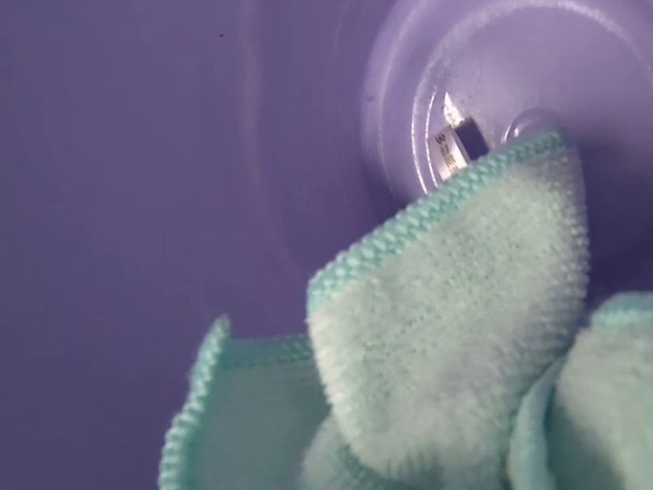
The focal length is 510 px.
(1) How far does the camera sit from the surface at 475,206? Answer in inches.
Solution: 3.4
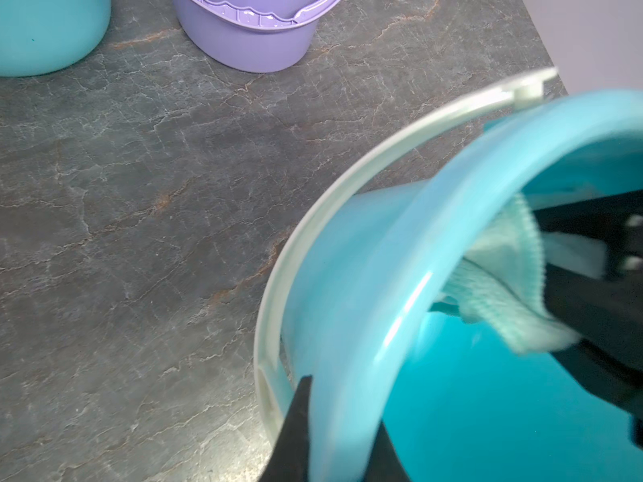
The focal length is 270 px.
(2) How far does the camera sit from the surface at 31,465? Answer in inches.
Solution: 7.8
